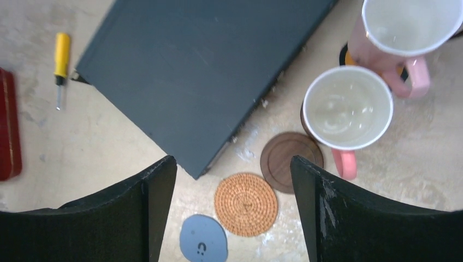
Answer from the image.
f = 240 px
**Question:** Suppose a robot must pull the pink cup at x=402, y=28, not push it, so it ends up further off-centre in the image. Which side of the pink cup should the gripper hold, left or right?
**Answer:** Right

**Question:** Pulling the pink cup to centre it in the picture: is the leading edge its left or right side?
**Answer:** Left

